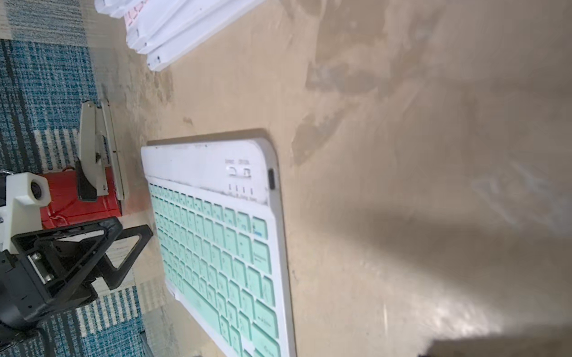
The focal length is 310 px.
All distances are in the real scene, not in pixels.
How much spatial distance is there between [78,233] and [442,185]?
1.106 ft

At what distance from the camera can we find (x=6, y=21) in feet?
1.908

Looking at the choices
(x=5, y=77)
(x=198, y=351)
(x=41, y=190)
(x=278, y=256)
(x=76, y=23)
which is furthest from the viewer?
(x=76, y=23)

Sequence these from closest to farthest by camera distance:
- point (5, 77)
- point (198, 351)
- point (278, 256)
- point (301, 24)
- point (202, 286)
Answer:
point (301, 24) < point (278, 256) < point (202, 286) < point (198, 351) < point (5, 77)

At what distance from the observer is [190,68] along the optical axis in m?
0.208

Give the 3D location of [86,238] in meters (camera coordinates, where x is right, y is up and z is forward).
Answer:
(-0.205, -0.059, 0.329)

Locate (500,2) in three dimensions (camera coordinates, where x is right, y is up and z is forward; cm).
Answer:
(4.6, 3.5, 6.4)

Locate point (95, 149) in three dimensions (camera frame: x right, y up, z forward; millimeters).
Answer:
(-295, 40, 506)

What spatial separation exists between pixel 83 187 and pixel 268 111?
480mm

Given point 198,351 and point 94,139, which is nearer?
point 198,351

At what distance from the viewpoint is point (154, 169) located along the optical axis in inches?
12.46

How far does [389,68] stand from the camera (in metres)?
0.088

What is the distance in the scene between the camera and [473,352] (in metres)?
0.077

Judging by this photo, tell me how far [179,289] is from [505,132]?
0.327 m

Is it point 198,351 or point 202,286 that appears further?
point 198,351

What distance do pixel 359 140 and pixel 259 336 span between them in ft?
0.436

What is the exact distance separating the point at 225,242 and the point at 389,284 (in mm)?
123

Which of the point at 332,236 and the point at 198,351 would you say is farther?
the point at 198,351

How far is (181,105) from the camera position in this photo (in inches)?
9.19

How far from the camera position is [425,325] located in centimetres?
8.8

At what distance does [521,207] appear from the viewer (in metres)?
0.065

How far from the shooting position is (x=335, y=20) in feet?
0.333
